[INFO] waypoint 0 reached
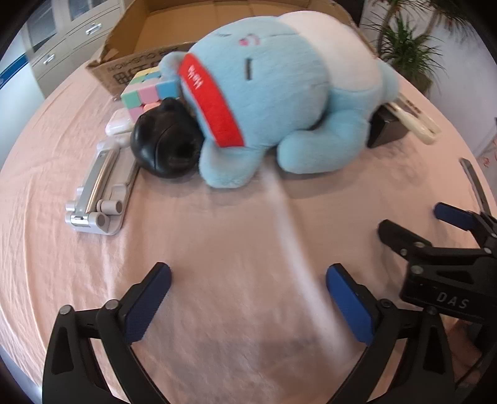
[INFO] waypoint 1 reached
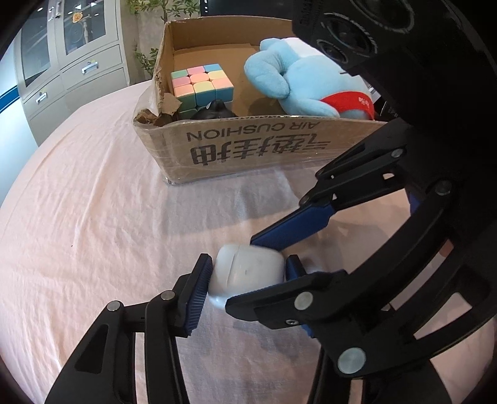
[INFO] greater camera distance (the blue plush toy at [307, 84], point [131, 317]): the blue plush toy at [307, 84]
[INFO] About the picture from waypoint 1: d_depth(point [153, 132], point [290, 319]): 3 cm
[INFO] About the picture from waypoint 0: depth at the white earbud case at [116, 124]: 16 cm
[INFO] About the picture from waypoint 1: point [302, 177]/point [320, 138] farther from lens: point [302, 177]
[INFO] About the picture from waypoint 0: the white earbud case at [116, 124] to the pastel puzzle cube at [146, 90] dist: 6 cm
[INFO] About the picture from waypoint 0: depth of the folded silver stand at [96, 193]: 12 cm
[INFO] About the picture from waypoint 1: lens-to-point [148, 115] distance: 11 cm
